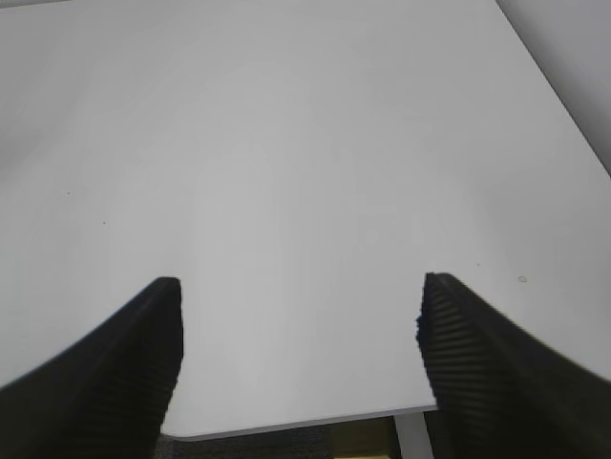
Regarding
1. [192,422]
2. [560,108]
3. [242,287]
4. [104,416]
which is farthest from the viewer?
[560,108]

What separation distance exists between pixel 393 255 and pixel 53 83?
1.416 feet

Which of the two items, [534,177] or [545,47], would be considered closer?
[534,177]

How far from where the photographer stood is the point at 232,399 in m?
0.327

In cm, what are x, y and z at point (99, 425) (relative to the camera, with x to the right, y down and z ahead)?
(-3.3, 3.4, 7.6)

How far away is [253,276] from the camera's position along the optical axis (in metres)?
0.384

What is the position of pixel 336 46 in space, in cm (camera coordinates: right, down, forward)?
(3.4, -19.9, 56.2)

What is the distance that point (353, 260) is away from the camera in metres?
0.388

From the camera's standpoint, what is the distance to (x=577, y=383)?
7.2cm

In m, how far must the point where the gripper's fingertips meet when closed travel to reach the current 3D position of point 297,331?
0.242

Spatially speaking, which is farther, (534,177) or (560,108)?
(560,108)

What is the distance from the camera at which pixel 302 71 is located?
0.537m

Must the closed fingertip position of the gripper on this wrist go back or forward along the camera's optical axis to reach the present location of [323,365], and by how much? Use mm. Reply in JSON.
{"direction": "forward", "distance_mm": 217}

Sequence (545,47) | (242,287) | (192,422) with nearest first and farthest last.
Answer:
(192,422), (242,287), (545,47)

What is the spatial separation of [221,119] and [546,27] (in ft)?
1.311

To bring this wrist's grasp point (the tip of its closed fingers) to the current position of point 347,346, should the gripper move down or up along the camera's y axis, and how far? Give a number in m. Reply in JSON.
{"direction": "down", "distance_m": 0.073}

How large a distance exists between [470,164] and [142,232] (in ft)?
1.007

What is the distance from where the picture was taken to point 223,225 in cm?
41.5

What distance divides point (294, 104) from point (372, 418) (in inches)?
12.45

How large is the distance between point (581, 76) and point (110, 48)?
0.543 m

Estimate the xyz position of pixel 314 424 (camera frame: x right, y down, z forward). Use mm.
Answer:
(5, 144, 322)

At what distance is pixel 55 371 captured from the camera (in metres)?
0.078

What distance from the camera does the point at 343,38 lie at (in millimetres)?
571

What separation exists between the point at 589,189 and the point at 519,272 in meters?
0.116

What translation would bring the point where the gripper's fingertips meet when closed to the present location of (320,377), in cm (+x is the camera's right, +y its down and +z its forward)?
(1.0, 9.1, 21.3)

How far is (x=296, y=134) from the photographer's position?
0.479 metres

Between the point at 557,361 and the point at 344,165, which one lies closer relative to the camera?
the point at 557,361
